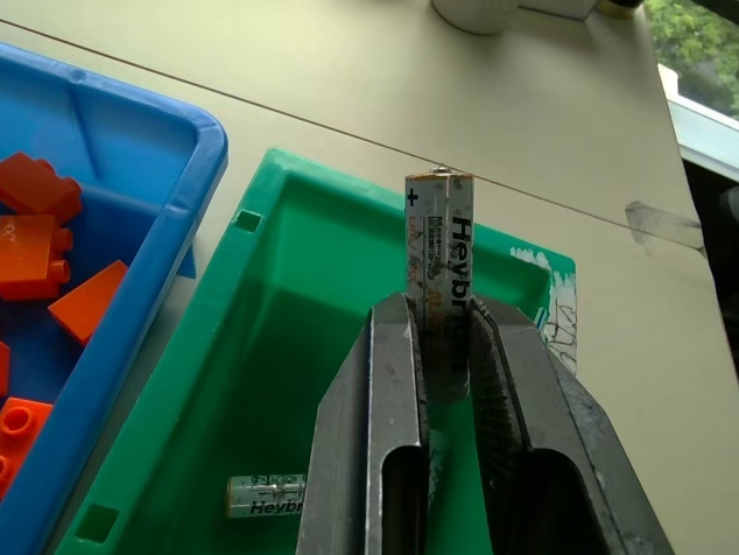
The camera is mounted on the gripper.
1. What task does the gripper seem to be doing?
It seems to be picking up a battery from the green bin or placing one into it.
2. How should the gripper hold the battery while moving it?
Firmly by its sides, without crushing it.
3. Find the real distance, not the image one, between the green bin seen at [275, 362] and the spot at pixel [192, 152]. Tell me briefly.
Roughly 9.5 centimetres in a straight line.
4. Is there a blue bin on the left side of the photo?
Yes, there is.
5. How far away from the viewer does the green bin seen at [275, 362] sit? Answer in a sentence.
It's roughly 20.7 centimetres from the lens.
